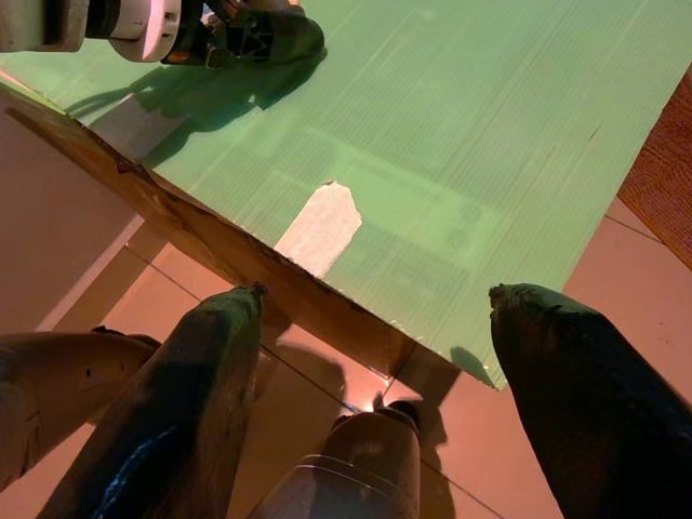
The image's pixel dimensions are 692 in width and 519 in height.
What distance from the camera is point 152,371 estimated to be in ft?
0.22

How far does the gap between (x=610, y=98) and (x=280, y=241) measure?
192 mm

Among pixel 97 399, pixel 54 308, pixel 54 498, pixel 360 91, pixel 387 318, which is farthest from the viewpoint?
pixel 54 308

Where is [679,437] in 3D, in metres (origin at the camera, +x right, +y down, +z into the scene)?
(0.043, 0.023, 0.055)

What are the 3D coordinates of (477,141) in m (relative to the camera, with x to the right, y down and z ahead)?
(0.070, -0.060, 0.231)

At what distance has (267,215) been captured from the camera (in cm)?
23.0

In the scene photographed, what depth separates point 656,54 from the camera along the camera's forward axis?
23.8 centimetres

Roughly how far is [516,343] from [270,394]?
70.2 cm

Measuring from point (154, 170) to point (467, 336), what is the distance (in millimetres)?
195

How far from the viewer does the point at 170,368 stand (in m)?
0.07

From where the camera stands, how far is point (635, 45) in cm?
24.3

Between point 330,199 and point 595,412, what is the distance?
0.18 meters

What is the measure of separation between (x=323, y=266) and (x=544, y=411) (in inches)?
5.79

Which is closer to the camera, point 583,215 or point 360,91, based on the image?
point 583,215

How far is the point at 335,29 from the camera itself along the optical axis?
0.894ft

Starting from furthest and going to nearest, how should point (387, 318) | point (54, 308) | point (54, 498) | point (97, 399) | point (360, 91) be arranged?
point (54, 308) → point (97, 399) → point (360, 91) → point (387, 318) → point (54, 498)

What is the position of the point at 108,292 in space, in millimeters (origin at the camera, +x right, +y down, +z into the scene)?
(-439, 70, 804)

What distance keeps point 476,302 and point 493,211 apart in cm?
4.7

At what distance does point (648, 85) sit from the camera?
232mm

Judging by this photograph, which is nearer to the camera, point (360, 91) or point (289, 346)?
point (360, 91)

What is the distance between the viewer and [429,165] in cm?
22.8

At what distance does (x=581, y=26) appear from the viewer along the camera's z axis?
0.25m

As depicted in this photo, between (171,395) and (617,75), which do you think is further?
(617,75)
